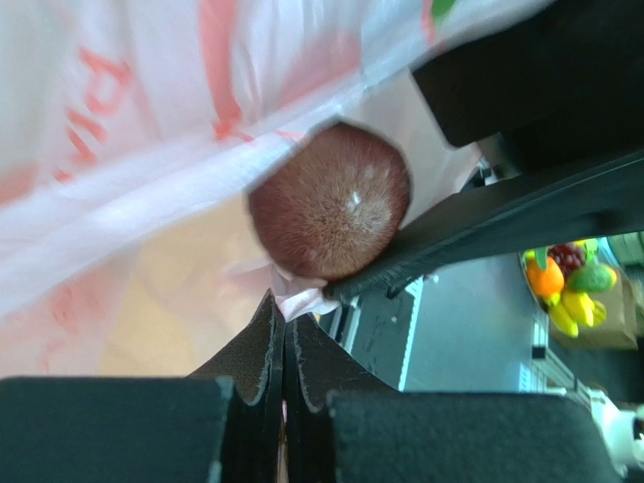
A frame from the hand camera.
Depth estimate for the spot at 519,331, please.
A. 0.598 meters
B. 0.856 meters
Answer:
B
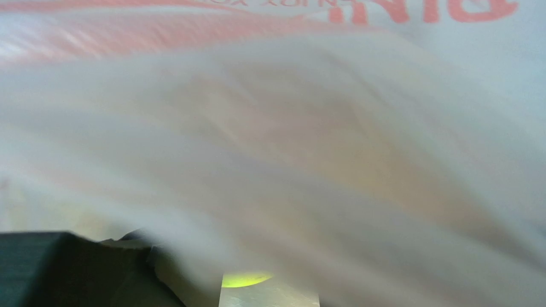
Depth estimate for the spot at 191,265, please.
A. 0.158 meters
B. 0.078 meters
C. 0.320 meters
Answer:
B
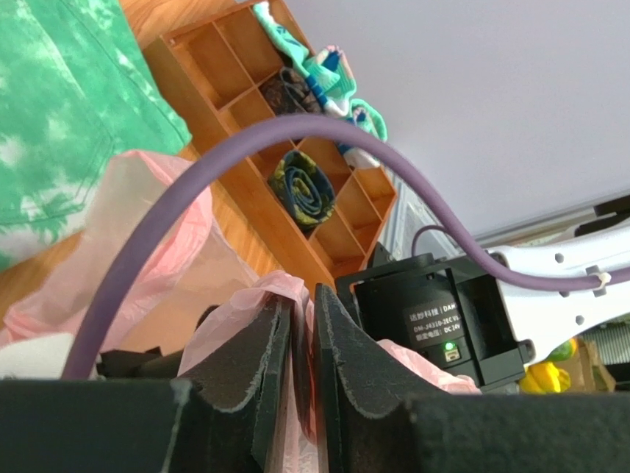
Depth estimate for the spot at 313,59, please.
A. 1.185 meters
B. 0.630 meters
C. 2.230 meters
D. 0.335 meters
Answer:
B
